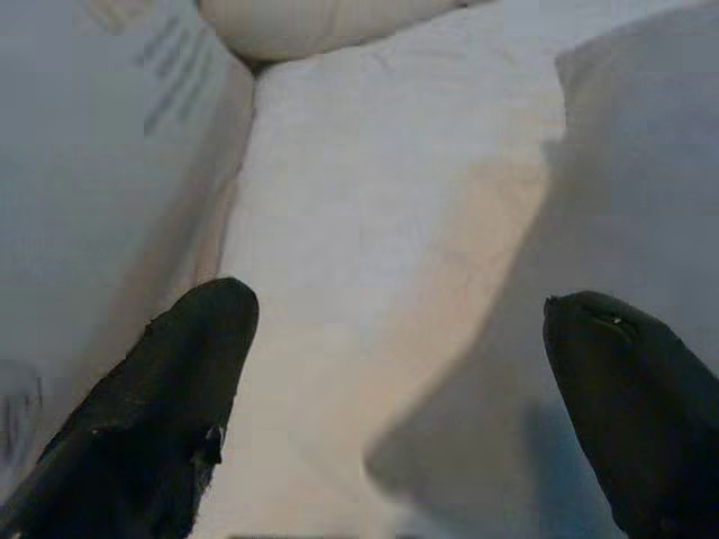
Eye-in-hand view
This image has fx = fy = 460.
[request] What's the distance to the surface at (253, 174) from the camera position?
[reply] 596mm
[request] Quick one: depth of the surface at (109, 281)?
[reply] 309mm
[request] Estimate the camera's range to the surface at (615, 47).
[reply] 314mm
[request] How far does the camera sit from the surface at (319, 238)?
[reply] 447mm
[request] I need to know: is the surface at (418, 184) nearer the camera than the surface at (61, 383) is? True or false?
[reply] false
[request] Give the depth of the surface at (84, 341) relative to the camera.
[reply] 278mm
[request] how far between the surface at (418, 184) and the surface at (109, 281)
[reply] 302mm
